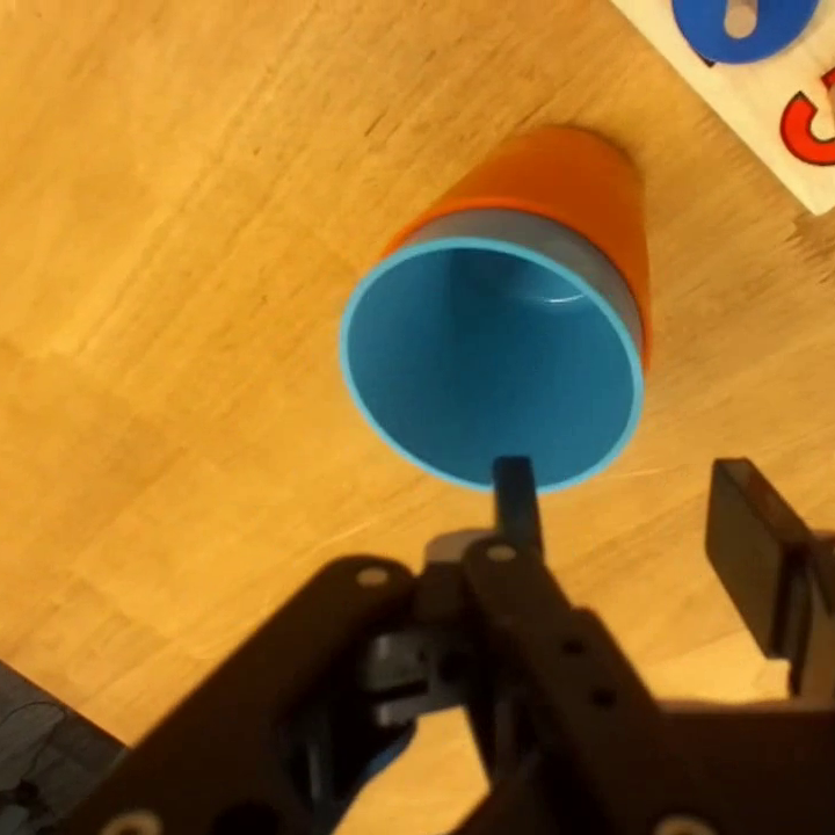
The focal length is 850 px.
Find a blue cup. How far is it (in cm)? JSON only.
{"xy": [492, 328], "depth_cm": 29.1}
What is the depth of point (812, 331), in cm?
29.4
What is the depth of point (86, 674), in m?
0.577
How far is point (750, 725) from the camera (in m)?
0.093
